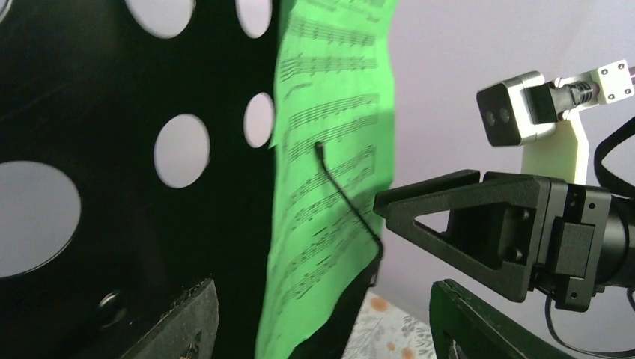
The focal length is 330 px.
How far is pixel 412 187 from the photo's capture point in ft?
0.75

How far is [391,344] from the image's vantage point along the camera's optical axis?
0.72 meters

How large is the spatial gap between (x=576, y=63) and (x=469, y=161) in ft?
0.78

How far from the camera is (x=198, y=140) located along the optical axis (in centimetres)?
10.3

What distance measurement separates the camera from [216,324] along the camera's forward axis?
9.4 centimetres

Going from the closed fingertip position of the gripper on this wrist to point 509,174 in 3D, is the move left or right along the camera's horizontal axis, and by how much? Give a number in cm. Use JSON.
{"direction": "right", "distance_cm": 10.5}

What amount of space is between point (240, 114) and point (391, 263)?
0.82 metres

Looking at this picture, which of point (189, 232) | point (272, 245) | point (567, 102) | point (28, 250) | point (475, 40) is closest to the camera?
point (28, 250)

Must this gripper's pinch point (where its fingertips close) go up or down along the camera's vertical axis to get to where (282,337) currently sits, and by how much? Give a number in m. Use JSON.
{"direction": "down", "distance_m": 0.059}

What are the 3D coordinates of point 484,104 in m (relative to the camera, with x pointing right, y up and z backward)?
(0.113, 0.051, -0.220)

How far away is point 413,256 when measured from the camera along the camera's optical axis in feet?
2.69

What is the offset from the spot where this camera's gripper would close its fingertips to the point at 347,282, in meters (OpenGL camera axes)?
(0.019, -0.044, -0.149)

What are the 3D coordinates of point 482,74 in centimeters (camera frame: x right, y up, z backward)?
(31.3, 19.9, -61.5)

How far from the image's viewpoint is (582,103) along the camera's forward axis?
7.08 inches

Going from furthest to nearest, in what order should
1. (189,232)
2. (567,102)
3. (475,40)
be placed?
1. (475,40)
2. (567,102)
3. (189,232)

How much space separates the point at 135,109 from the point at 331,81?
12.7 centimetres

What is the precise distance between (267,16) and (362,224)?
163 mm

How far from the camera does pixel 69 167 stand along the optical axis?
0.07 metres

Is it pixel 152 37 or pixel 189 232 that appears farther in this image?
pixel 189 232

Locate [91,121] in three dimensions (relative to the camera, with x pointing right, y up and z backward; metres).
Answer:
(-0.051, 0.013, -0.072)

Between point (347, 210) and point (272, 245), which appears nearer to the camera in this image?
point (272, 245)

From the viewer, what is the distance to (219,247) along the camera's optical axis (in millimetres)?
122

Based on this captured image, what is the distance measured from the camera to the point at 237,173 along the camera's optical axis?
0.12 m

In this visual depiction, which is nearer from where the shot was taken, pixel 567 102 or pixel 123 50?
pixel 123 50

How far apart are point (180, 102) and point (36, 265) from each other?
0.05 m

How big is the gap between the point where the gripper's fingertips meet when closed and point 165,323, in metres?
0.04

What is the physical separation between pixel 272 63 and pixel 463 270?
14.2 cm
